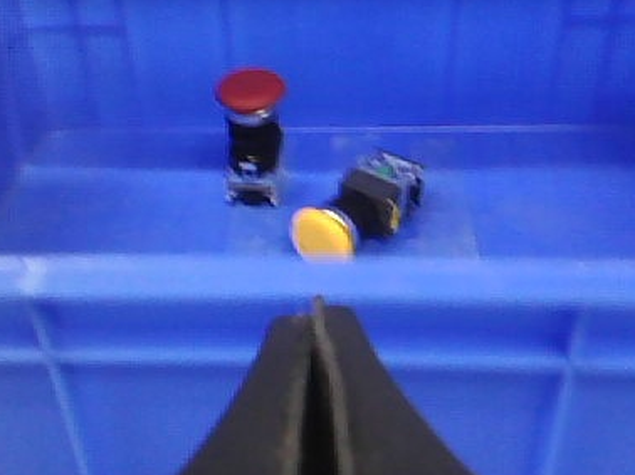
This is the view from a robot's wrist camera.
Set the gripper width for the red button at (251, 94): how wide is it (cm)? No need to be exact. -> 4 centimeters
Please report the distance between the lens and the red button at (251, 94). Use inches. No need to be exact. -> 18 inches
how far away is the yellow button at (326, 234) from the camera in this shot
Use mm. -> 431 millimeters
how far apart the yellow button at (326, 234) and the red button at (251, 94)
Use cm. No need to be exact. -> 9 centimeters
